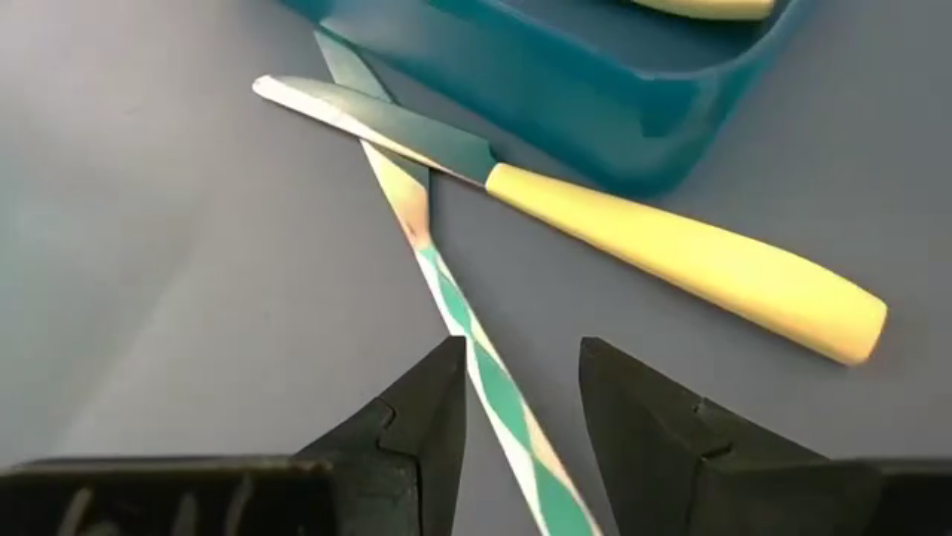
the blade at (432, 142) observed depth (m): 0.15
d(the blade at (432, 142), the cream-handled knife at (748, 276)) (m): 0.10
